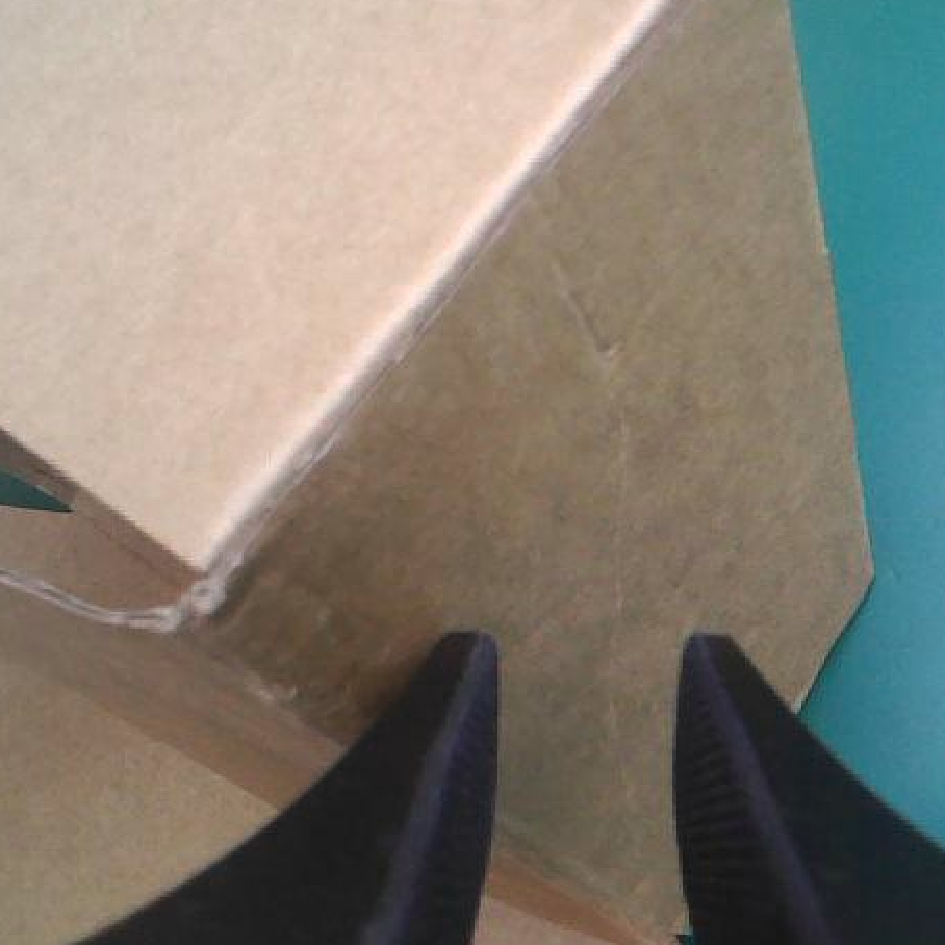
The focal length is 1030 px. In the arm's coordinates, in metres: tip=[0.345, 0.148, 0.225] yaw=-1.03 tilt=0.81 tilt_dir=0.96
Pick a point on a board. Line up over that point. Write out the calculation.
Board: at (600, 465)
Going straight down, the gripper lands at: (811, 772)
Gap right in the image: about 0.004 m
Gap up in the image: about 0.028 m
Image right, in the arm's axes = (cos(yaw), sin(yaw)) = (cos(-1.03), sin(-1.03)) = (0.515, -0.857)
Image up, in the arm's axes = (-sin(yaw), cos(yaw)) = (0.857, 0.515)
Move = gap right * image right + gap up * image up = 0.004 * (0.515, -0.857) + 0.028 * (0.857, 0.515) = (0.026, 0.011) m
Goal = tip + move = (0.345, 0.148) + (0.026, 0.011) = (0.371, 0.159) m
Distance to move = sqrt(0.026^2 + 0.011^2) = 0.028 m
Lined up to begin with (within 0.02 m)? 0.028 >= 0.02, so no
